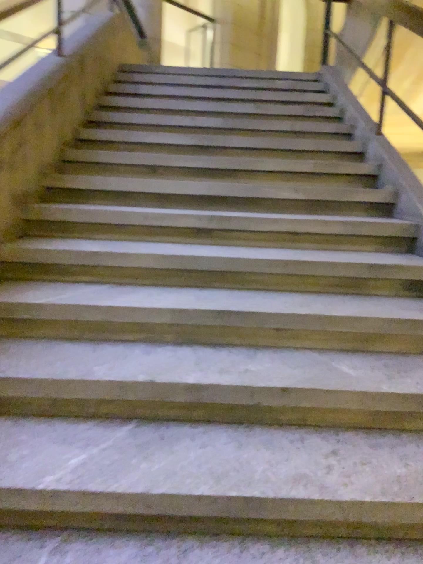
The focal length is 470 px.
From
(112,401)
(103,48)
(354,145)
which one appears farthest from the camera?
(103,48)

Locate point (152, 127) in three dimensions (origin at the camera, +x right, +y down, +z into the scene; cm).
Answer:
(-43, -110, 351)

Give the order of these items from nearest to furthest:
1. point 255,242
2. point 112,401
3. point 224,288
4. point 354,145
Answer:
point 112,401, point 224,288, point 255,242, point 354,145

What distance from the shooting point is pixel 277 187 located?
2.70 meters

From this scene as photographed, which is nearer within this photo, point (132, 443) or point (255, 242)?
point (132, 443)

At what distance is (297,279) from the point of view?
2.11 metres

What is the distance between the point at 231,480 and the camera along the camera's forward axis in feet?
4.12

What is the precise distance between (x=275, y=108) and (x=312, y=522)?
3.28 meters

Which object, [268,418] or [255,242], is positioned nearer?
[268,418]

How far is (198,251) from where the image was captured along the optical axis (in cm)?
205

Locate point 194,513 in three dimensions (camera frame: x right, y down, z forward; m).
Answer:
(-0.04, 0.61, 1.21)

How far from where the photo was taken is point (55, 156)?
2.83 m

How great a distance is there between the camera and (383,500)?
4.01ft

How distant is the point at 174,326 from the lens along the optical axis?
178 cm

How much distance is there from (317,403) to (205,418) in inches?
14.6

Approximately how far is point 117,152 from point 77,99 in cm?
52

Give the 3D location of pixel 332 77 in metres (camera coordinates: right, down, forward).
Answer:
(1.13, -1.84, 4.38)

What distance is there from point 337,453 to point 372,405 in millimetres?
241

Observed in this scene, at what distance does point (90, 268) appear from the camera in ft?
6.98

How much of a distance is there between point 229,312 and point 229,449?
21.2 inches

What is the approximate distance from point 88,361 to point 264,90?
334 centimetres

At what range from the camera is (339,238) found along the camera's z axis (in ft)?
7.89

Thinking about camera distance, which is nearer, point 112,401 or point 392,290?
point 112,401
